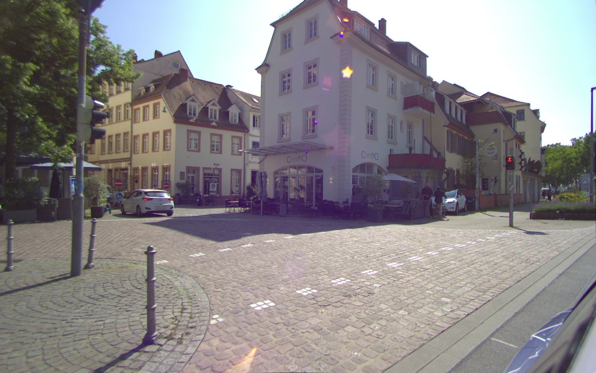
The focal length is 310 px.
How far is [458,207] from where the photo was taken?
19551 mm

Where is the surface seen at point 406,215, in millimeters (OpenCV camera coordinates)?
(5442, 1517, 14953)

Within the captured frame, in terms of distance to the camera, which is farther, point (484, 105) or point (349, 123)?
point (484, 105)

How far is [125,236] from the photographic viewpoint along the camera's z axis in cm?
897

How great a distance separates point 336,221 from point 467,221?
256 inches

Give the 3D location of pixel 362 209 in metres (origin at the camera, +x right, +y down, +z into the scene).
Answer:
(3.58, 1.32, 16.09)

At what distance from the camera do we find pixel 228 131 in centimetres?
3250

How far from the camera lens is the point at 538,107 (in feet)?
160

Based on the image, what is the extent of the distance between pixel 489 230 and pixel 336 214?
849 cm

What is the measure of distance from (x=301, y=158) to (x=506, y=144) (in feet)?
76.5

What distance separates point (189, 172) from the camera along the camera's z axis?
118 ft

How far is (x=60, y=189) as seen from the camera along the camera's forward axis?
15.8m

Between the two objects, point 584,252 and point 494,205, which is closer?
point 584,252

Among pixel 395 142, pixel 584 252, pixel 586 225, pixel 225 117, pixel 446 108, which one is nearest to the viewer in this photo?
pixel 584 252

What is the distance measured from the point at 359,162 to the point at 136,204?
527 inches

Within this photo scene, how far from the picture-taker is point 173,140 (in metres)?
29.1

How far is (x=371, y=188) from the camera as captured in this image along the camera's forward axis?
14629mm

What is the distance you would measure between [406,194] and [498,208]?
13.0 metres

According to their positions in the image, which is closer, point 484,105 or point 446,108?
point 446,108

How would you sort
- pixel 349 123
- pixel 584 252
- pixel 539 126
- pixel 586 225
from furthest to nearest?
pixel 539 126, pixel 349 123, pixel 586 225, pixel 584 252

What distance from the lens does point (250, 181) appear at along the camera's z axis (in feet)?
111

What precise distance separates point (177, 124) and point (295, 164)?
1384 cm

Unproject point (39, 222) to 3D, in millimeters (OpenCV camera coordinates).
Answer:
(-10179, 1529, 12308)
